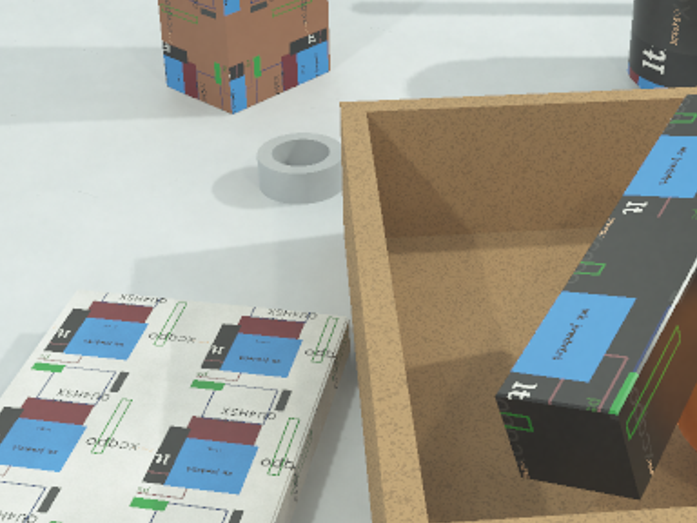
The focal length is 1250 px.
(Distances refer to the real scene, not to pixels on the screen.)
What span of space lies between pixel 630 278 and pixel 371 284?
99 mm

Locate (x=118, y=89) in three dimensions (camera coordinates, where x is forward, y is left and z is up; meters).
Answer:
(0.808, 0.148, 0.110)

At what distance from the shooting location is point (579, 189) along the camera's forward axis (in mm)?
631

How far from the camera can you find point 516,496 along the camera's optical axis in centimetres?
48.1

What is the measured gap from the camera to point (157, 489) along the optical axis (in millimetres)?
467

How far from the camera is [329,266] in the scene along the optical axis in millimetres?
625

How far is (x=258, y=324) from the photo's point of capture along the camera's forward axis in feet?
1.814

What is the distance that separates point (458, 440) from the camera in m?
0.509

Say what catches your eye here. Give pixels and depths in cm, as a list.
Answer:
- box (650, 298): 41.9 cm

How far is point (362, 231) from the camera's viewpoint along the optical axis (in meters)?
0.508

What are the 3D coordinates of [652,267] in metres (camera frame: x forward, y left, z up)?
(0.432, -0.105, -0.002)

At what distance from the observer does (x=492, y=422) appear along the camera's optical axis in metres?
0.518
